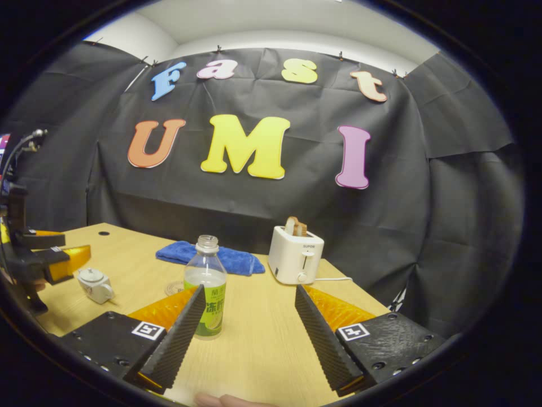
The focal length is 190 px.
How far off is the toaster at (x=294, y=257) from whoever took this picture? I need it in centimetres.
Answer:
47.8 centimetres.
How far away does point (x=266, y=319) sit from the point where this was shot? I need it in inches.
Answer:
12.1 inches.
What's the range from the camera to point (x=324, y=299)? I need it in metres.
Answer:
0.110 metres.
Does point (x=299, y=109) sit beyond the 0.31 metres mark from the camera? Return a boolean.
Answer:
True
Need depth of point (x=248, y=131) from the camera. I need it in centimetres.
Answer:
76.1 centimetres.
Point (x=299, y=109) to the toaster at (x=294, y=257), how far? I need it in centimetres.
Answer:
73.9 centimetres.
